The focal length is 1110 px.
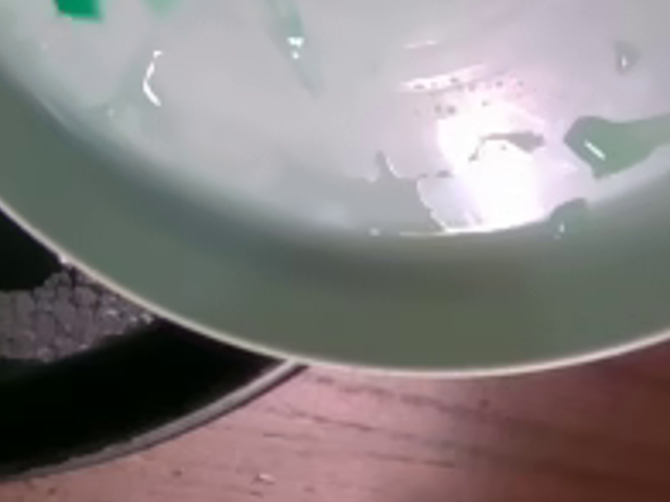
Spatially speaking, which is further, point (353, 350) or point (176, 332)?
point (176, 332)

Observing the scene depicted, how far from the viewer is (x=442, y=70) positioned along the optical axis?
6.95 inches

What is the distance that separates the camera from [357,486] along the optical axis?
0.250 metres

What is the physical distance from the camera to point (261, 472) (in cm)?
25.2

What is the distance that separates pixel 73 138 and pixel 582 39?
0.288 feet

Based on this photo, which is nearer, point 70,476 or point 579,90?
point 579,90

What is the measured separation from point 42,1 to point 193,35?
2.8 centimetres

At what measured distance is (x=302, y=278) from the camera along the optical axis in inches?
7.53

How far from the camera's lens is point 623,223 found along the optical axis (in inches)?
6.86

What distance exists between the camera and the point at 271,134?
18.9cm

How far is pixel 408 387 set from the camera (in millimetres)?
235

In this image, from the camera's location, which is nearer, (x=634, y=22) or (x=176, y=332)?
(x=634, y=22)

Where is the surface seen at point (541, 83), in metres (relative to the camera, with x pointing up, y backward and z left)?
(0.025, -0.173, -0.030)

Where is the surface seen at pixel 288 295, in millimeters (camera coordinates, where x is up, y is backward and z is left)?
(-8, -190, 8)

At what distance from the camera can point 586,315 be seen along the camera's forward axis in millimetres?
171

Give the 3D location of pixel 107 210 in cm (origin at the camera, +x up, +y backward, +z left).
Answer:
(0.7, -19.5, 4.1)

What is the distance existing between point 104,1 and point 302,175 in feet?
0.148

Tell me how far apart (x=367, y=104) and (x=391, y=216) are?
0.020 meters

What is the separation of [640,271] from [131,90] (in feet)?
0.290

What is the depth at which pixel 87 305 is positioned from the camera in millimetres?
229

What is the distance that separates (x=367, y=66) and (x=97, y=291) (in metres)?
0.081
